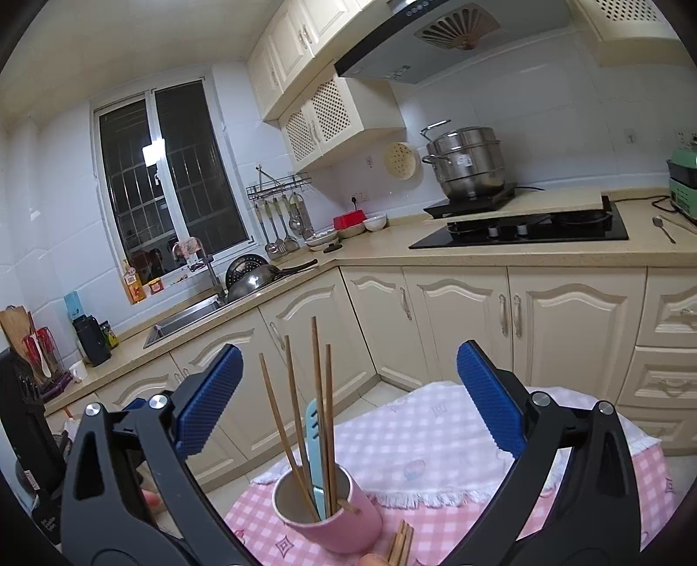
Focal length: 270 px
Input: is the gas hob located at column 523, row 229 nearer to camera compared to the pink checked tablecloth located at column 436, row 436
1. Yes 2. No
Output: 2.
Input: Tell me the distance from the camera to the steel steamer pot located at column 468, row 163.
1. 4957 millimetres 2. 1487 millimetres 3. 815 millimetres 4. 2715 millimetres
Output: 3.
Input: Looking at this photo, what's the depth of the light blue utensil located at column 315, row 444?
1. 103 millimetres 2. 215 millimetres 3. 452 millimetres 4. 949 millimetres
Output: 2.
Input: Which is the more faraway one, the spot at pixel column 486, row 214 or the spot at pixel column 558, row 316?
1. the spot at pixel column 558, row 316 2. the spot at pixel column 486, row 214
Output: 2.
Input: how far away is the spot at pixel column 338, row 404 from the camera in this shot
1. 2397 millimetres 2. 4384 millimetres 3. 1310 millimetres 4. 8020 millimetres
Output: 3.
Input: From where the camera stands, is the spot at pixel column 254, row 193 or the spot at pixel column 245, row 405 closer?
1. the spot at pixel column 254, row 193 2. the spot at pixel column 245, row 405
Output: 2.
